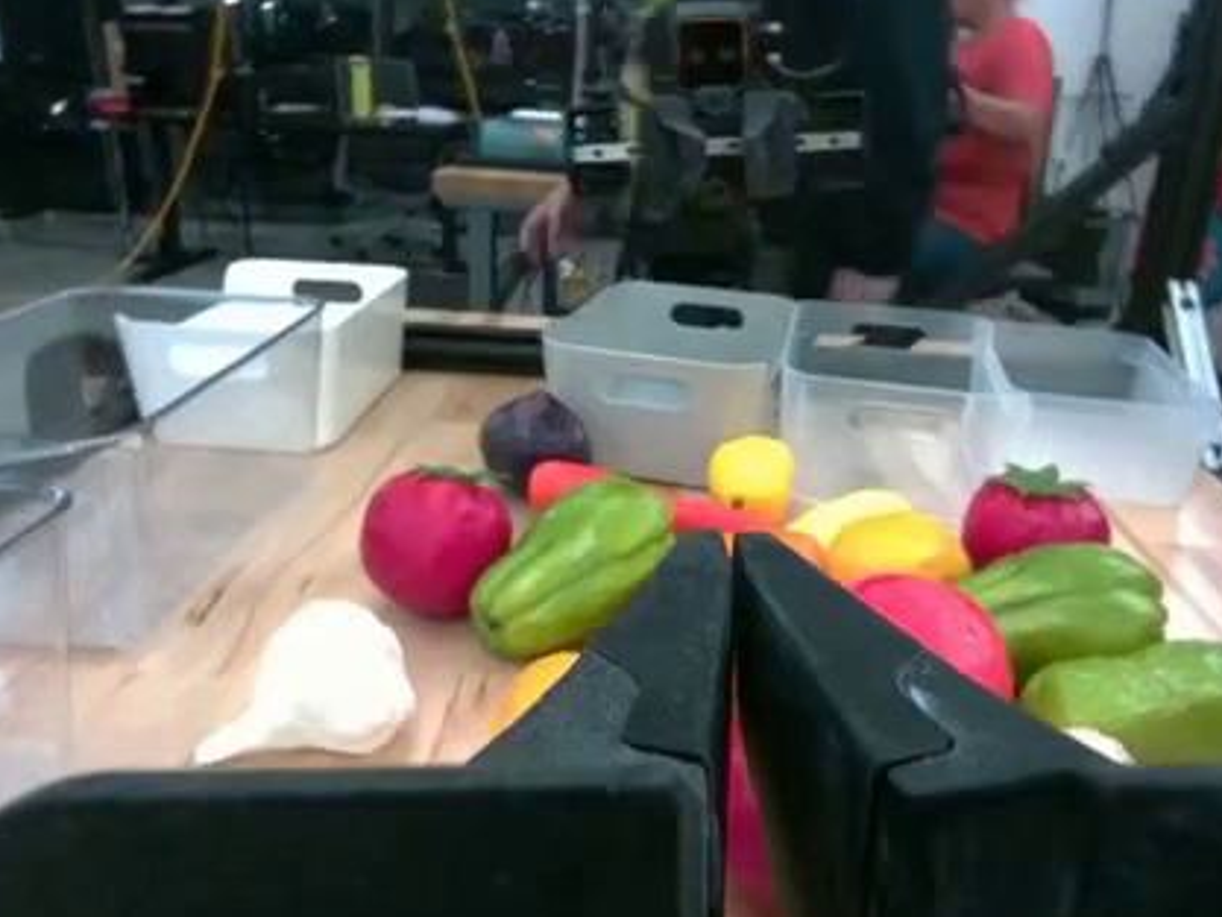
Question: If a robot that mixes up left and right were told to grab the one on the left in this view, which of the orange fruit at (901, 540) or the red fruit at (438, 522) would it grab?
Answer: the orange fruit

Question: Which way do you tap the red fruit at (438, 522), left or right in this view, to close the gap between it and the orange fruit at (901, 540)?
Answer: right

